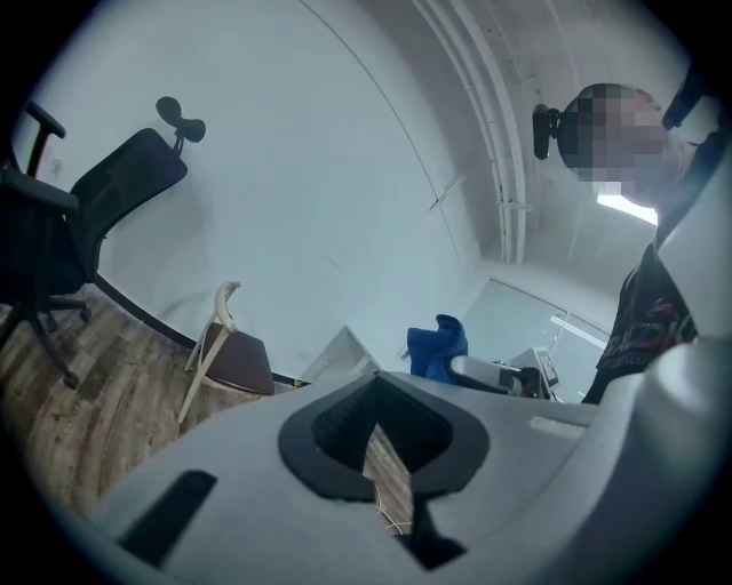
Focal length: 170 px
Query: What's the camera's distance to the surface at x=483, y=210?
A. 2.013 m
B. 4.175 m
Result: A. 2.013 m
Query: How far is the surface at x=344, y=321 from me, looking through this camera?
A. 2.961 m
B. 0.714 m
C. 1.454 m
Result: C. 1.454 m
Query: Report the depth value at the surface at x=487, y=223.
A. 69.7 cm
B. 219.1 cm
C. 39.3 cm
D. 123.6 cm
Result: B. 219.1 cm
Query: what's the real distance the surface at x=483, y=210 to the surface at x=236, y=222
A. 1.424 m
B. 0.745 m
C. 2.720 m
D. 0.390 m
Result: C. 2.720 m
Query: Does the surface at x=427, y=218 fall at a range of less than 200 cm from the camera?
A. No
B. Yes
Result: B. Yes
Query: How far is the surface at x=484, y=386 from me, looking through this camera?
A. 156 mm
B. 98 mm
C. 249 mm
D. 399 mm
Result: A. 156 mm
